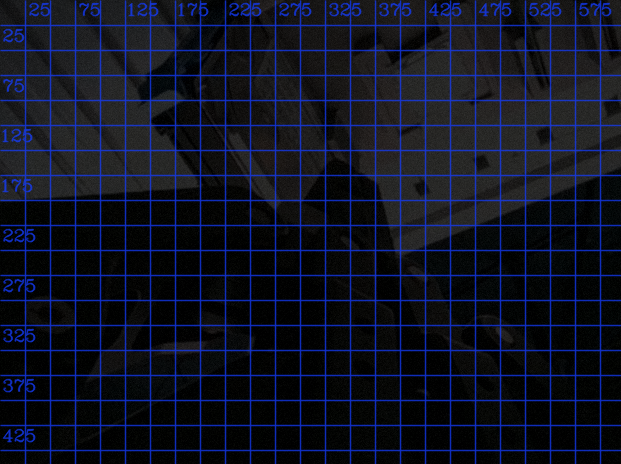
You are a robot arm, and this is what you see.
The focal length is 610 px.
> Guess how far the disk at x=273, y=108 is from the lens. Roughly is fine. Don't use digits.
two hundred sixty-five millimetres
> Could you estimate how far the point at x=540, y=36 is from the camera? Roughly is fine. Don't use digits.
three hundred ten millimetres
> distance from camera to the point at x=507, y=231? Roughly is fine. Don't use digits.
one thousand three hundred forty-six millimetres
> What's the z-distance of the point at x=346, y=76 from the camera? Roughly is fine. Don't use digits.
three hundred fifty millimetres
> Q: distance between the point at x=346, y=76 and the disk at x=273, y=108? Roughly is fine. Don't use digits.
ninety-nine millimetres
